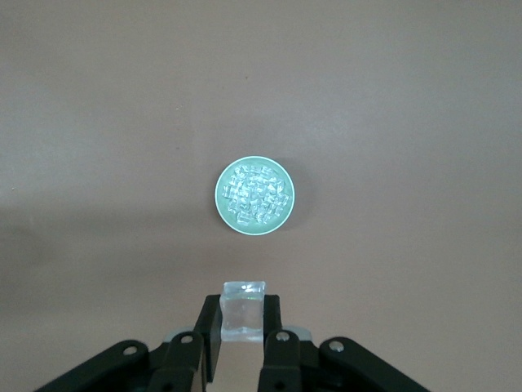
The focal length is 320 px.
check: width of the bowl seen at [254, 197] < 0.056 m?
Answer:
No.
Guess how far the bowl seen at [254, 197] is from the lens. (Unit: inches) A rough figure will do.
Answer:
Around 22 in.
